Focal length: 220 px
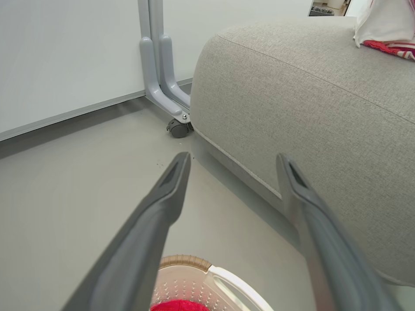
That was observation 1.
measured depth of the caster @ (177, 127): 63.6 centimetres
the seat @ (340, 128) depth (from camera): 26.6 centimetres
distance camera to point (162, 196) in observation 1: 7.8 centimetres
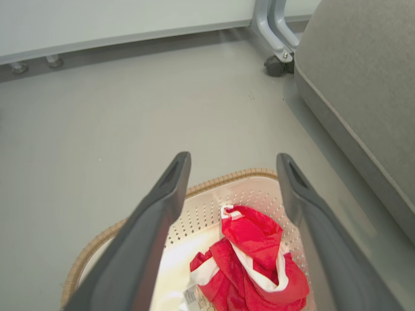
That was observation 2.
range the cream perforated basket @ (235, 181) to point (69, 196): 32.5 centimetres
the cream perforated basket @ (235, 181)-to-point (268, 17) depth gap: 34.3 centimetres
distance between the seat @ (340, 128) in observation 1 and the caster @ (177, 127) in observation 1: 45.6 centimetres
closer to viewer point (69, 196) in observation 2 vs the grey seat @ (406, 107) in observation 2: the grey seat @ (406, 107) in observation 2
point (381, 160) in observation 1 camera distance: 24.2 centimetres
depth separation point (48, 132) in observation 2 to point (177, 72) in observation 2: 11.3 centimetres
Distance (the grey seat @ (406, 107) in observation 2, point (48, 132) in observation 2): 66.5 centimetres
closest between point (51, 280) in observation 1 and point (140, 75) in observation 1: point (51, 280) in observation 1
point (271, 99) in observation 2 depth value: 56.6 centimetres
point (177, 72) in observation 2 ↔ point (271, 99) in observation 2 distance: 27.2 centimetres
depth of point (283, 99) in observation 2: 56.8 centimetres
